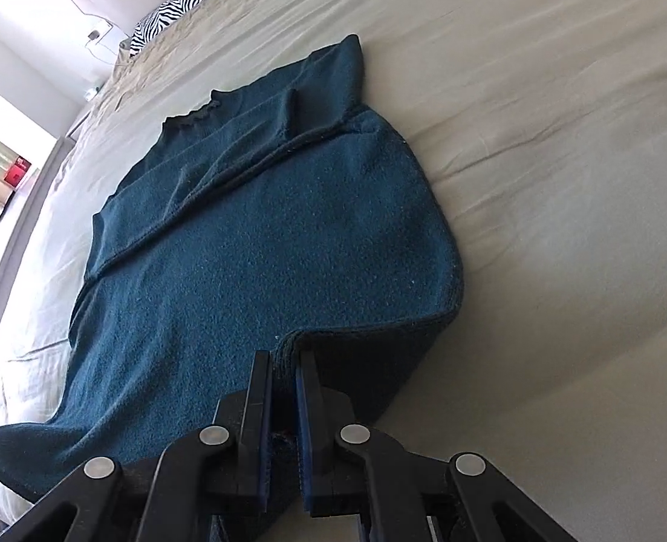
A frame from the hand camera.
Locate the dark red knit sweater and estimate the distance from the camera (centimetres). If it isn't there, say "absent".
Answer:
absent
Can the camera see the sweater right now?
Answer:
Yes
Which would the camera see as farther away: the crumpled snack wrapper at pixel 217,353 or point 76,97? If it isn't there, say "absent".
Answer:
absent
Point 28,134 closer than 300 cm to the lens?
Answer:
Yes
